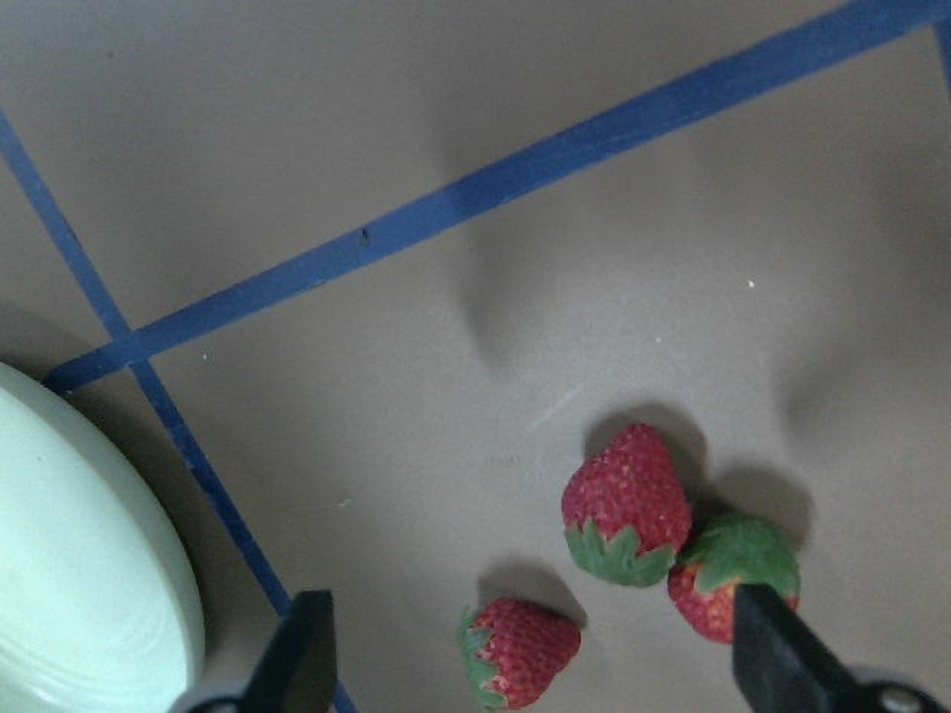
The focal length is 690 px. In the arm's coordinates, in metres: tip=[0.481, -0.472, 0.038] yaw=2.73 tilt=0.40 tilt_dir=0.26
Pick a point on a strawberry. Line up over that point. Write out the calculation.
Strawberry: at (626, 511)
Going straight down, the gripper lands at: (568, 507)
Offset right in the picture ≈ 0.018 m
Offset up in the picture ≈ 0.018 m
Picture right, in the arm's axes = (cos(yaw), sin(yaw)) = (cos(2.73), sin(2.73)) = (-0.916, 0.400)
Picture up, in the arm's axes = (-sin(yaw), cos(yaw)) = (-0.400, -0.916)
Move = offset right × picture right + offset up × picture up = 0.018 × (-0.916, 0.400) + 0.018 × (-0.400, -0.916) = (-0.024, -0.009) m
Goal = tip + move = (0.481, -0.472) + (-0.024, -0.009) = (0.457, -0.481) m
Length of the move = √((-0.024)² + (-0.009)²) = 0.026 m
Lined up to begin with (within 0.02 m)? 0.026 ≥ 0.02, so no
